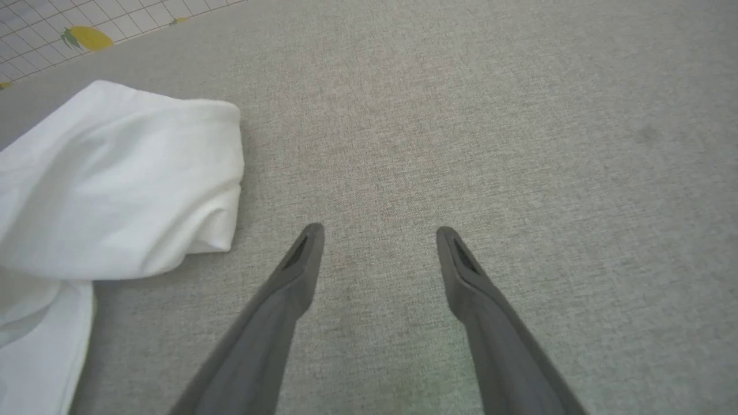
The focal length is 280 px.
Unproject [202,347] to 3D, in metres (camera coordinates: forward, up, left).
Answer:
(0.120, -0.060, 0.072)

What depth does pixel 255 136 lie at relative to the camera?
170 millimetres

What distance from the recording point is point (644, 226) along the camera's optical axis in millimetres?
120

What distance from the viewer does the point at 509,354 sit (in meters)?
0.060

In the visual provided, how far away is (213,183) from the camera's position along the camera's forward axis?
0.133 metres

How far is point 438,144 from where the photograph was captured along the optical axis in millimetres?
149

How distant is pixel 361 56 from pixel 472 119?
90 millimetres

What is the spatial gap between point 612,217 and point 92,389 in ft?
0.791

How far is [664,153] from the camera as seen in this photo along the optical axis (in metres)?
0.134

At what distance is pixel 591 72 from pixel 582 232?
0.105 meters

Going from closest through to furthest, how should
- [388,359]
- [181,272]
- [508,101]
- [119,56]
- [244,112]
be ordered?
[388,359], [181,272], [508,101], [244,112], [119,56]

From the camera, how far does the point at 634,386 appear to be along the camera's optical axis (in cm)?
9.8

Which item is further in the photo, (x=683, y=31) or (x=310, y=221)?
(x=683, y=31)

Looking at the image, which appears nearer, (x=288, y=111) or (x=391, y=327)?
(x=391, y=327)

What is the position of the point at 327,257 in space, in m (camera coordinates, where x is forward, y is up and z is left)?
(0.129, -0.023, 0.019)

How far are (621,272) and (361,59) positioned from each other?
18.3 centimetres

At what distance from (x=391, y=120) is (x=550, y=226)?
3.75 inches

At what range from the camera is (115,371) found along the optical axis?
0.120 metres

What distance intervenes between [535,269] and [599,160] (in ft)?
0.219

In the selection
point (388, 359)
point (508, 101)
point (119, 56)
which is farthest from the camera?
point (119, 56)

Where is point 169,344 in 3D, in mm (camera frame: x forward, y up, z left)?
(122, -61, 88)

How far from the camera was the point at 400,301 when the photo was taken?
0.118 m
